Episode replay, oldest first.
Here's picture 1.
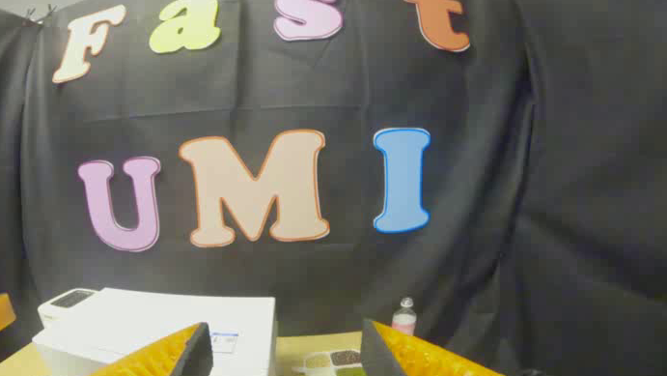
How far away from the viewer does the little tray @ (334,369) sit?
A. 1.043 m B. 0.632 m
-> B.
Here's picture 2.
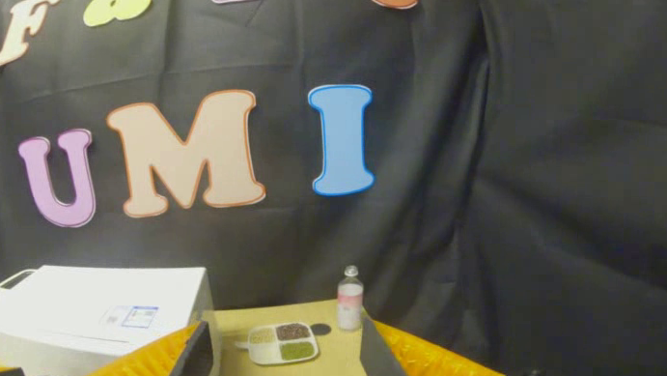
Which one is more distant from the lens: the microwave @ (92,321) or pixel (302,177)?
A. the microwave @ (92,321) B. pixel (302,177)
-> B.
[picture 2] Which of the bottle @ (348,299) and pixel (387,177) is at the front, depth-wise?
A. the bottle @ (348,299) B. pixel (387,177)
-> A.
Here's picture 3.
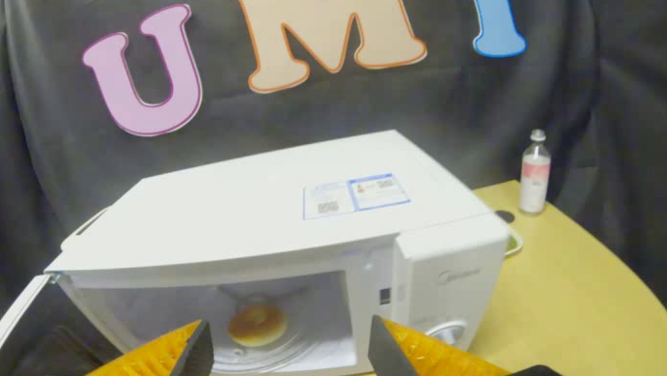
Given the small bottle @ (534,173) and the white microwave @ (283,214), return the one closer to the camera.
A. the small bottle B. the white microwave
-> B.
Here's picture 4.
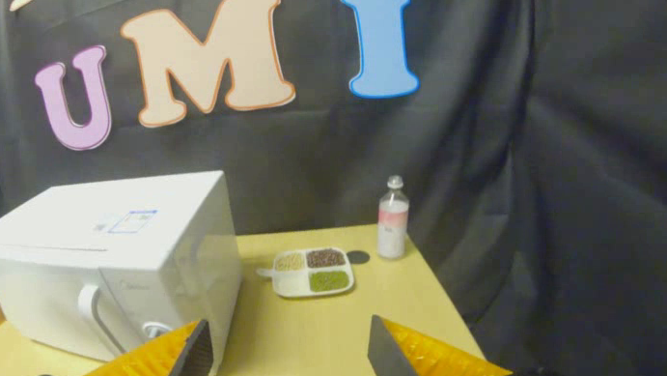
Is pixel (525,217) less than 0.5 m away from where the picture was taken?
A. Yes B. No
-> B.
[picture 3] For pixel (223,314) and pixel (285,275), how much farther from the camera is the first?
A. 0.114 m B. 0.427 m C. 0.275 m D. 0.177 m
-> D.
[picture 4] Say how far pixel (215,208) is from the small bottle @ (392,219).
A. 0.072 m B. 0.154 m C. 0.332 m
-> C.
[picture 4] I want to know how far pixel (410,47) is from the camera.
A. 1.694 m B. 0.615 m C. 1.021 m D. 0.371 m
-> B.
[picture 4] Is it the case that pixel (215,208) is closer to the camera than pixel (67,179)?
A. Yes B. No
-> A.
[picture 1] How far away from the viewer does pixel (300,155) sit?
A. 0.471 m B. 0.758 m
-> B.
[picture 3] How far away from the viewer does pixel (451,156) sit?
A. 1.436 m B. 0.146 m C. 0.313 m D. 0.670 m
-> D.
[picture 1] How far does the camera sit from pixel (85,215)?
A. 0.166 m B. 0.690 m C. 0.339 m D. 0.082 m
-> B.
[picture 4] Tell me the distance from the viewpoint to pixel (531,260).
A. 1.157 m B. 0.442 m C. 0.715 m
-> C.
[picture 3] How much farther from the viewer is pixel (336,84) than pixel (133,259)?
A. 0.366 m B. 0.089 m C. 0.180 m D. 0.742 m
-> A.
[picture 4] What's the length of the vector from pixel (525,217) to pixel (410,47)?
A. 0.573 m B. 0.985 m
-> A.
